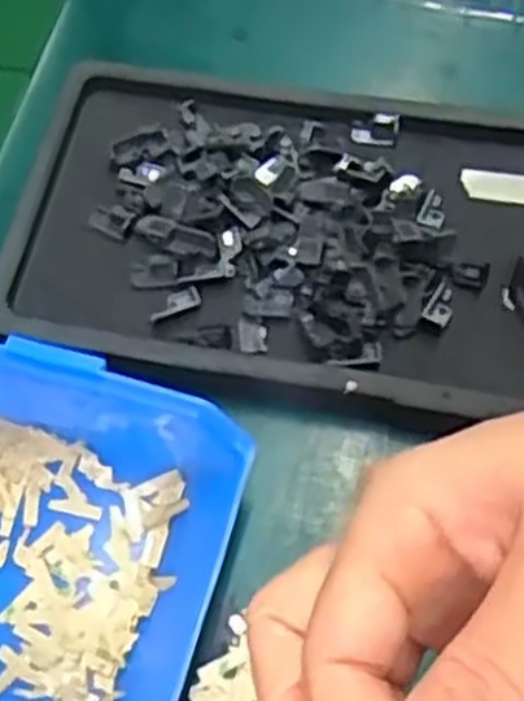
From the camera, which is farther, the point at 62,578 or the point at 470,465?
the point at 62,578

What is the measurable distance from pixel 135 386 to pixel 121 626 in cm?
9.5

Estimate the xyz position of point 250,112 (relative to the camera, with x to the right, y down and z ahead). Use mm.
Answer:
(-6, -115, 466)

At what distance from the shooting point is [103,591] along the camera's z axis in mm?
376

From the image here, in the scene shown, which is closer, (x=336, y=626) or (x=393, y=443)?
(x=336, y=626)

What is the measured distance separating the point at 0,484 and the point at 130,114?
0.620ft

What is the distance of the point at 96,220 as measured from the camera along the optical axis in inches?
17.42

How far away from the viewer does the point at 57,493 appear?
15.49 inches

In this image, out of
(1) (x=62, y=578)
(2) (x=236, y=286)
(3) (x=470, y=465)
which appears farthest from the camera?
(2) (x=236, y=286)

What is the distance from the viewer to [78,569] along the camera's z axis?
0.38m

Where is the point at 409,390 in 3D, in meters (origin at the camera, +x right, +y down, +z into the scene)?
(0.059, 0.016, 0.394)

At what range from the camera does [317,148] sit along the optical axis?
17.80 inches

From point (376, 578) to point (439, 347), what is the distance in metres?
0.23

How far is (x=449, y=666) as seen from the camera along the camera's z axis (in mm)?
184

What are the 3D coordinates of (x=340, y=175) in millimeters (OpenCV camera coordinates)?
(35, -79, 439)

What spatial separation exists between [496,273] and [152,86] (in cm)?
18.7

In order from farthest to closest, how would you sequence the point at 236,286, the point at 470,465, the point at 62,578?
the point at 236,286 → the point at 62,578 → the point at 470,465

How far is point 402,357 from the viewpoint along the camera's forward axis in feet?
1.34

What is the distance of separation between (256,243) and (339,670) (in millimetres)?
253

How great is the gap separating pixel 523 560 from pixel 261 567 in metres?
0.21

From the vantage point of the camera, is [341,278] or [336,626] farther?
[341,278]

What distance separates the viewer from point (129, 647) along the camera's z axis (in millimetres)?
365

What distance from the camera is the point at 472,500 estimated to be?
197mm
